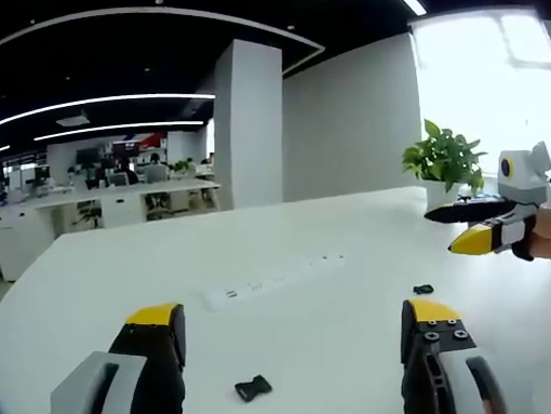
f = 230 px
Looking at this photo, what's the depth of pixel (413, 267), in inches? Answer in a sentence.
The distance from the camera to pixel (413, 267) is 13.3 inches.

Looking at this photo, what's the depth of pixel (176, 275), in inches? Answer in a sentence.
The distance from the camera to pixel (176, 275) is 13.4 inches.

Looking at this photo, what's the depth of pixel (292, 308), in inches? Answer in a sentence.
The distance from the camera to pixel (292, 308) is 10.5 inches.

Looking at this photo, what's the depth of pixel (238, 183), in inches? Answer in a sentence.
The distance from the camera to pixel (238, 183) is 112.9 inches.

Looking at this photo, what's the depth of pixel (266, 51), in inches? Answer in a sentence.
The distance from the camera to pixel (266, 51) is 106.6 inches.

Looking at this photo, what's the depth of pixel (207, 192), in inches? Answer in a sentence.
The distance from the camera to pixel (207, 192) is 113.9 inches.

